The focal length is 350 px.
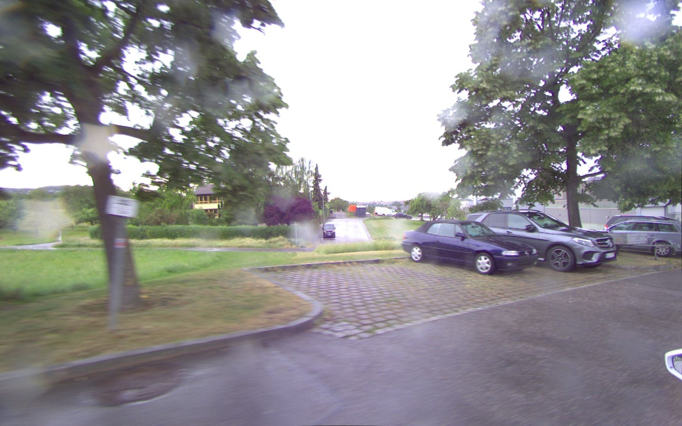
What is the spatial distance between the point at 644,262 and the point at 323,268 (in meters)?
9.91

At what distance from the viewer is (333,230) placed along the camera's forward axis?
159 ft

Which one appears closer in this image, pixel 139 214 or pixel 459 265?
pixel 459 265

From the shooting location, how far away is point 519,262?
9.16 metres

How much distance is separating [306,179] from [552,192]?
145 feet

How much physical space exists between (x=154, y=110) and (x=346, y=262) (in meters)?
6.25

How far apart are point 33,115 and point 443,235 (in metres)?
9.42

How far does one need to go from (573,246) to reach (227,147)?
9302 mm

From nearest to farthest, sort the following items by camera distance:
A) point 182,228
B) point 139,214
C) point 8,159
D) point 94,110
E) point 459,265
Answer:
point 94,110, point 8,159, point 459,265, point 182,228, point 139,214

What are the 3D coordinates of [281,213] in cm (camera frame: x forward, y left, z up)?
(4679, 832, 32)

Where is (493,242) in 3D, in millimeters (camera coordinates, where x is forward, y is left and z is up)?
(9158, -3916, -686)

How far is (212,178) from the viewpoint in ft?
18.2

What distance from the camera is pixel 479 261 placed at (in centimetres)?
937

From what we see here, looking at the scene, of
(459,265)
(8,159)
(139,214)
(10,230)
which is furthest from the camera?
(10,230)

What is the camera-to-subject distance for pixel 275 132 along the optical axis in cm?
921

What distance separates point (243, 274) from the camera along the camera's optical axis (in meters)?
7.80

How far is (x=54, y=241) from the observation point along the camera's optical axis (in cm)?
5032

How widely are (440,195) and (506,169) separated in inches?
2328

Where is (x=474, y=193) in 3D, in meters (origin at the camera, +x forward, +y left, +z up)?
(13.37, -4.99, 0.82)

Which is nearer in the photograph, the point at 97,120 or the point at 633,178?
the point at 97,120

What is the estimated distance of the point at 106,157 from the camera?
516 cm

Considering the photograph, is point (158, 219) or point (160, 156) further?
point (158, 219)

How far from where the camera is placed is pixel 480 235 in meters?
9.86
